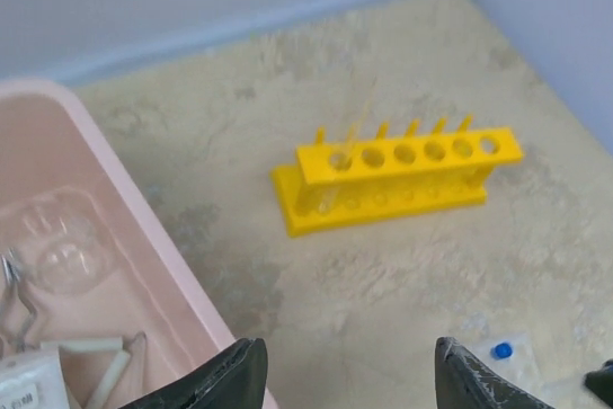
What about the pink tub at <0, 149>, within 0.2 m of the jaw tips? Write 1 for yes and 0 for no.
0
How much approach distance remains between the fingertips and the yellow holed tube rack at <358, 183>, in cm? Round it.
26 cm
